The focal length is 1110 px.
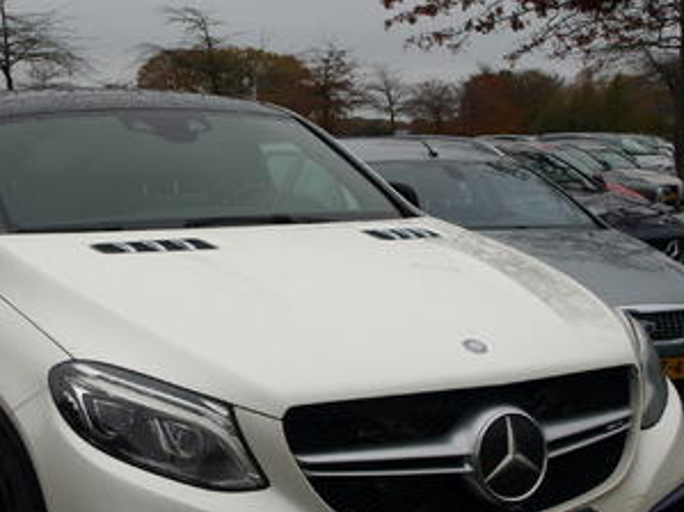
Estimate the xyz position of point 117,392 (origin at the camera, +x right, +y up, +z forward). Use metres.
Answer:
(-0.51, -0.31, 2.49)

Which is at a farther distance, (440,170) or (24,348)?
(440,170)

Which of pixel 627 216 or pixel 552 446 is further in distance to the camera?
pixel 627 216

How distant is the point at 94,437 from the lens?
2.45m

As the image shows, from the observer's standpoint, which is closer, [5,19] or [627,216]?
[627,216]

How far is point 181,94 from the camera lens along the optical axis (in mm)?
4626

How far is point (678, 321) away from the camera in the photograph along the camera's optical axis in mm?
5639

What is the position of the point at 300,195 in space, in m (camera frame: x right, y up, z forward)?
(-0.15, 0.22, 4.06)

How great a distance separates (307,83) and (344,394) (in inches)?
1271

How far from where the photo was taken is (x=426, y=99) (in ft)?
184

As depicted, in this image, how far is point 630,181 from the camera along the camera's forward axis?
659 inches

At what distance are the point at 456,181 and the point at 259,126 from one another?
131 inches

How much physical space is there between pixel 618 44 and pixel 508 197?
363 inches

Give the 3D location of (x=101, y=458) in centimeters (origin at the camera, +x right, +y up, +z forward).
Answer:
(-53, -45, 242)

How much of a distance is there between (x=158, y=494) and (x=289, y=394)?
361mm

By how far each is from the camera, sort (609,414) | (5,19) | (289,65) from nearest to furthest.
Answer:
(609,414), (5,19), (289,65)

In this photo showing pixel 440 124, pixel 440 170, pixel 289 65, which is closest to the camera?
pixel 440 170

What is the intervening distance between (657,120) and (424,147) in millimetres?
67654

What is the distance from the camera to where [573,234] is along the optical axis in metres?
6.78

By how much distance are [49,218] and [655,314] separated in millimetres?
3253

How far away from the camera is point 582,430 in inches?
111

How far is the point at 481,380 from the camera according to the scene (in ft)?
8.69

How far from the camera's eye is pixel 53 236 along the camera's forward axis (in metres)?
3.32
